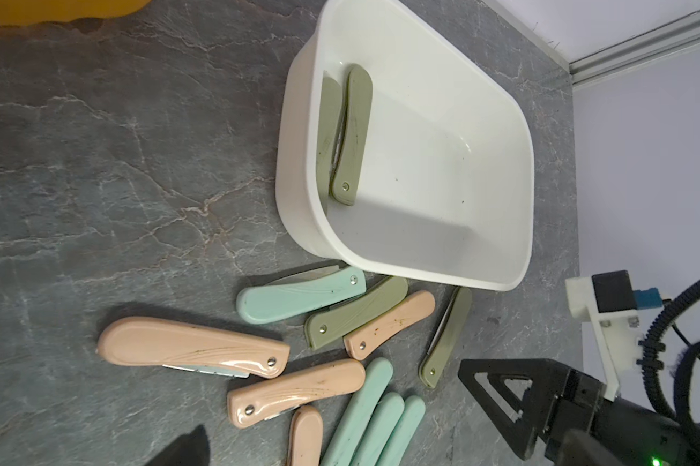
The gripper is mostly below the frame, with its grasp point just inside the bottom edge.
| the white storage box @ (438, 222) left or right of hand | Right |
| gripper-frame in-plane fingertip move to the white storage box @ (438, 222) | Right 64 millimeters / down 48 millimeters |
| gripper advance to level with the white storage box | 262 millimeters |
